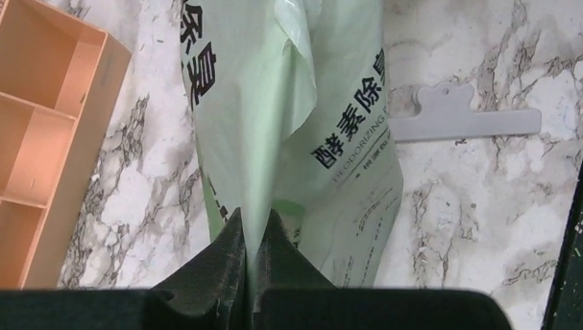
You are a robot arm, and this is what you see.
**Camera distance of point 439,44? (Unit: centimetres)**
It's about 36.6 centimetres away.

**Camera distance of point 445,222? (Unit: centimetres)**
It's about 34.2 centimetres away.

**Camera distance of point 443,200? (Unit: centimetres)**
It's about 34.5 centimetres away.

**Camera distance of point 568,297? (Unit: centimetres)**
It's about 32.3 centimetres away.

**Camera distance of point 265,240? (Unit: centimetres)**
It's about 10.9 centimetres away.

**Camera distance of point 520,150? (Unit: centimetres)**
It's about 34.4 centimetres away.

